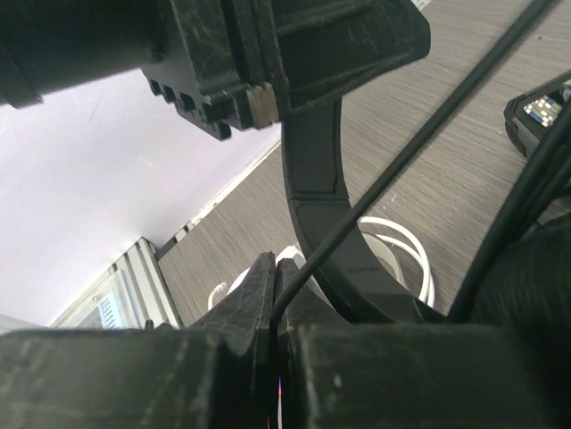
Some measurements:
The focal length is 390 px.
est. distance the point at (365,180) to the point at (360,270) (millimetres): 426
Distance (the point at (193,219), the point at (441,276)) (millimetres): 449
the point at (1,52) z-depth (millimetres): 80
depth at the point at (220,159) (millimetres): 723
